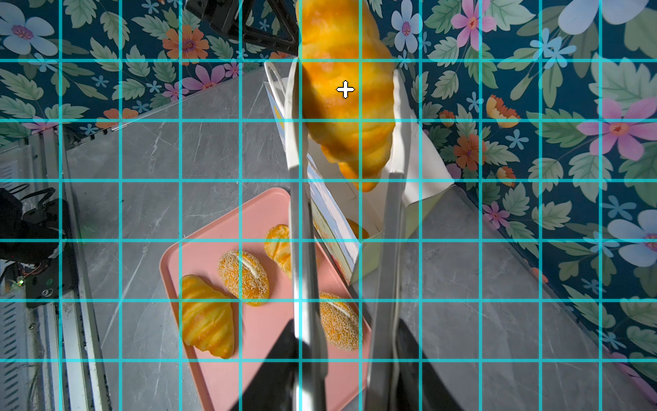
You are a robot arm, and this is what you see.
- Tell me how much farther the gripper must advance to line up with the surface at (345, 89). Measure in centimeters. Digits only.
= 6.0
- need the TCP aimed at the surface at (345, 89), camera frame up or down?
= up
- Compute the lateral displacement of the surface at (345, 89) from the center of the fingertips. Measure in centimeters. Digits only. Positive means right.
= 0.2
